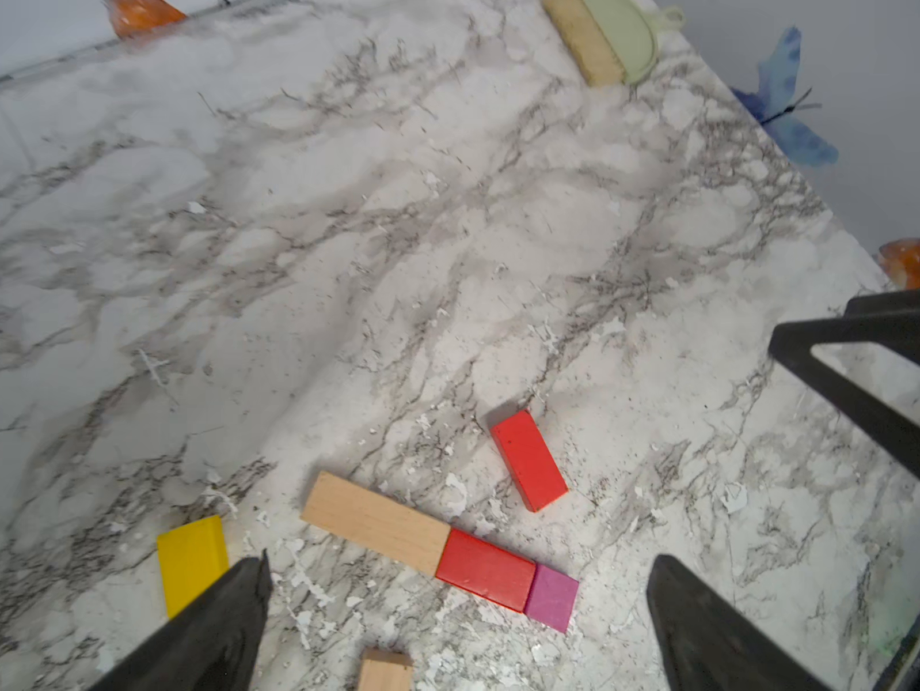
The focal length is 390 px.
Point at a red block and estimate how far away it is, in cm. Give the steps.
Position in the image: (477, 567)
Opposite edges: (443, 552), (529, 588)
Apparent span = √((529 - 443)² + (588 - 552)²) = 93 px
True span ≈ 5.9 cm
Depth = focal length × true span / apparent span = 390 × 5.9 / 93 = 24.7 cm
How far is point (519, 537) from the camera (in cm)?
26.8
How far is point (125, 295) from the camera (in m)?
0.262
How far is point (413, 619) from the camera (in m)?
0.245
